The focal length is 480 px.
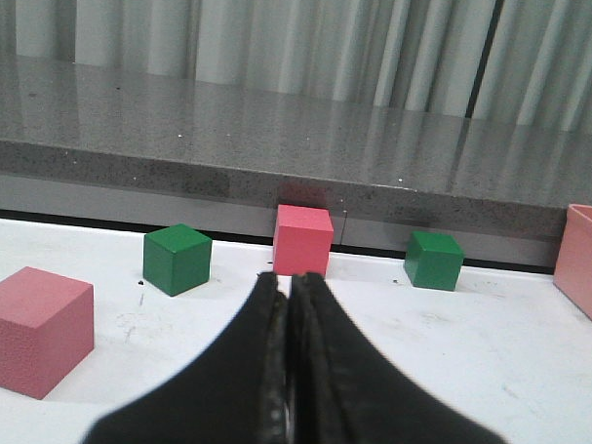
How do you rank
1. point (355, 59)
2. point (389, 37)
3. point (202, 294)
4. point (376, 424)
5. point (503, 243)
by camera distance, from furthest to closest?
point (355, 59) → point (389, 37) → point (503, 243) → point (202, 294) → point (376, 424)

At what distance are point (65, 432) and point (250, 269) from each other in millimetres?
251

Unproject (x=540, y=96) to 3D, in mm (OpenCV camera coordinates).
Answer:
(573, -295, 1116)

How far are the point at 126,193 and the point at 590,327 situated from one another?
1.762 ft

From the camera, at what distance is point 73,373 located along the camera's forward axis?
1.183ft

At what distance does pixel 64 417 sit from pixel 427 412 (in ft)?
1.073

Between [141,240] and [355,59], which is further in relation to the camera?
[355,59]

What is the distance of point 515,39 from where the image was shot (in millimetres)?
1064

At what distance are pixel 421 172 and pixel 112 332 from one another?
43.3 cm

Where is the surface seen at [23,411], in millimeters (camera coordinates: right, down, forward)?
(-180, 125, 324)

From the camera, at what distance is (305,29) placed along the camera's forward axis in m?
1.038

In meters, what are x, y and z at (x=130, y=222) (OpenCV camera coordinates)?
(-0.202, 0.000, 0.584)

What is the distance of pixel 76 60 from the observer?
105.4 centimetres

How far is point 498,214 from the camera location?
58.6 cm

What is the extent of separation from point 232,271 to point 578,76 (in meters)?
0.997

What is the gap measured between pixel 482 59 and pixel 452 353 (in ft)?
2.825

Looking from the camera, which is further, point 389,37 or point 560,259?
point 389,37

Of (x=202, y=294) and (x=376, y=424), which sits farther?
(x=202, y=294)

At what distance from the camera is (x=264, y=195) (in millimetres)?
569

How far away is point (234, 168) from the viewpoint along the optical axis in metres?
0.553

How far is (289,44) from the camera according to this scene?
3.437 feet

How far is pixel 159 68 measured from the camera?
1079 mm

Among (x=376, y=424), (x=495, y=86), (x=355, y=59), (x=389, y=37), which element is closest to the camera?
(x=376, y=424)
